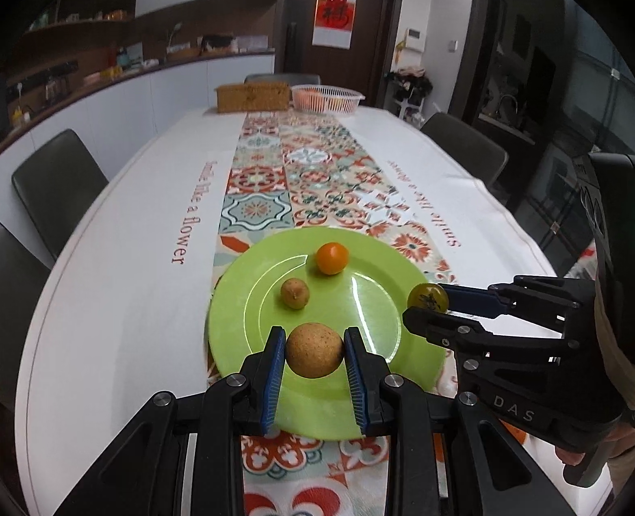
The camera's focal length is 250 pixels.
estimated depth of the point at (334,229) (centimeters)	29
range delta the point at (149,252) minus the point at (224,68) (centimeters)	-98
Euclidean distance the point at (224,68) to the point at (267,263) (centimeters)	172
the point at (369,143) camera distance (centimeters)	58
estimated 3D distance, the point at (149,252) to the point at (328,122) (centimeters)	63
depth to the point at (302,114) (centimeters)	72
